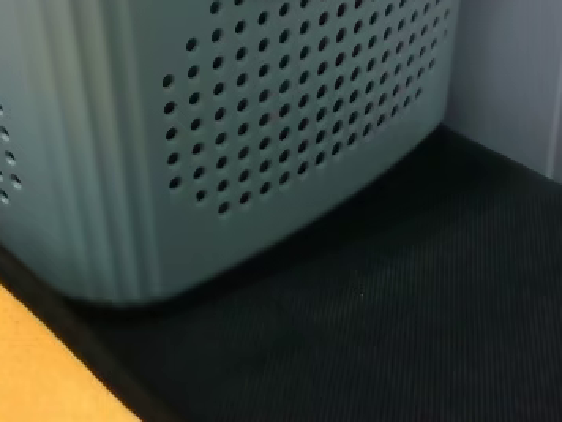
Measured from the camera, the box at (x=182, y=27) is 32.2 cm away.
Depth-wise, pixel (x=543, y=162) exceeds pixel (x=141, y=84) by 19.9 cm.
The direct distance between pixel (x=299, y=86) and the box at (x=182, y=27) works out to 7.4 cm.
